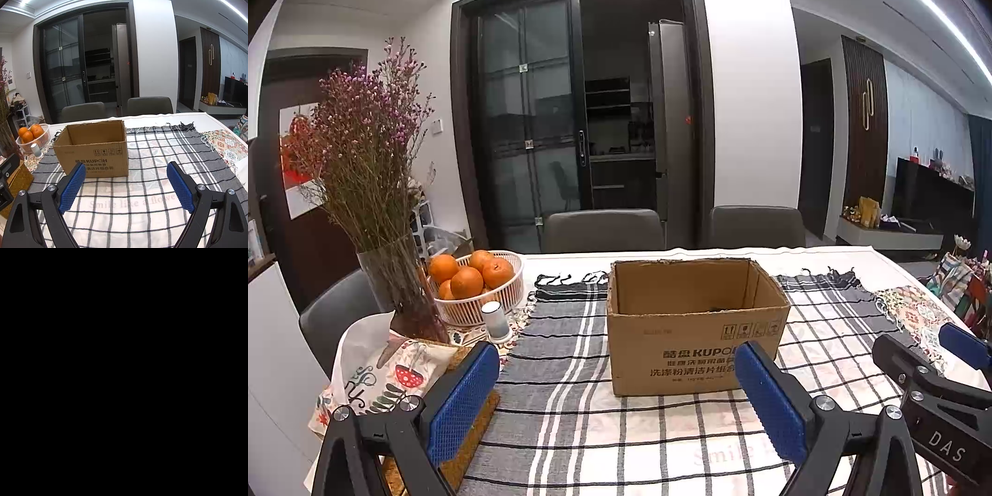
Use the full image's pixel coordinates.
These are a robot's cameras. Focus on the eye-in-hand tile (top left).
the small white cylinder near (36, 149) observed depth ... 0.460m.
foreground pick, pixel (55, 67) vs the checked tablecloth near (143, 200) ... The checked tablecloth near (143, 200).
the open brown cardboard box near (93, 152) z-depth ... 0.321m.
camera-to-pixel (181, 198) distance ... 0.070m.
